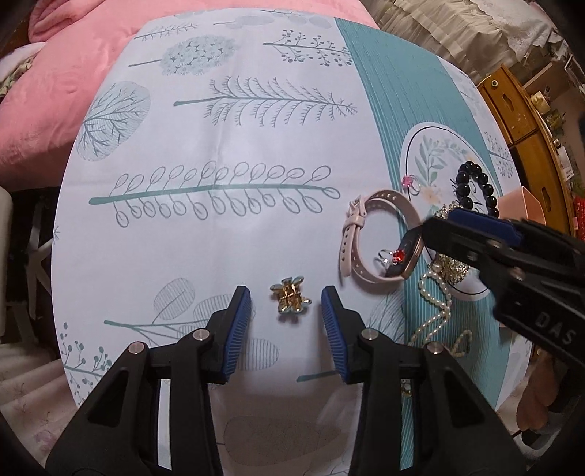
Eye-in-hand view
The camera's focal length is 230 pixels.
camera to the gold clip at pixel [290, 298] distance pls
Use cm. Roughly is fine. 13
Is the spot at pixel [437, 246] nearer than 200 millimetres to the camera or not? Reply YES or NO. YES
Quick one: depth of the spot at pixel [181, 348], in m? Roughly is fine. 0.07
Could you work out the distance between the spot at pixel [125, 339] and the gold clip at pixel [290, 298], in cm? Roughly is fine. 12
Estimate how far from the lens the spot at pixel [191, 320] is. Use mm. 125
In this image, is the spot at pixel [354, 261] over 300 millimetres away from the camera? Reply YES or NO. NO
